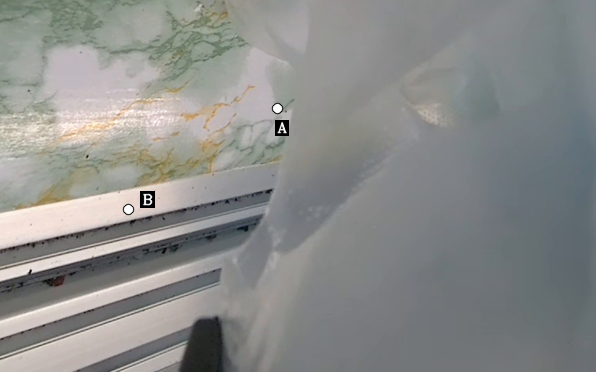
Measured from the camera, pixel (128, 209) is 25.6cm away.
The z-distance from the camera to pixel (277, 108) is 30.3cm.
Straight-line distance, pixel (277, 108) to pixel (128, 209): 10.1cm.
